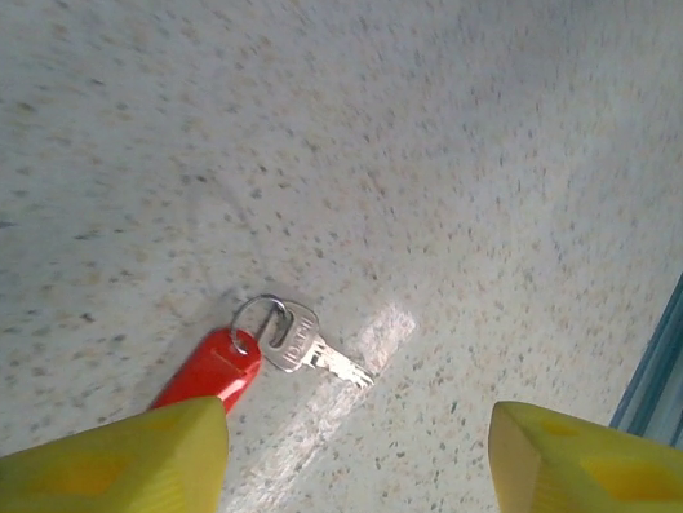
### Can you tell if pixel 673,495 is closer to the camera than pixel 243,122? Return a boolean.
true

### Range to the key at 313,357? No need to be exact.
Roughly 196 millimeters.

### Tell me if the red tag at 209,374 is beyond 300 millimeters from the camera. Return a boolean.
false

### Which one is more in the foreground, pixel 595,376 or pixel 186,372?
Pixel 186,372 is the nearer one.

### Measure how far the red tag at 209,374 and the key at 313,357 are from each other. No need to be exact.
~40 millimeters

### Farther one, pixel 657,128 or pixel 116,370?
Pixel 657,128 lies farther out.

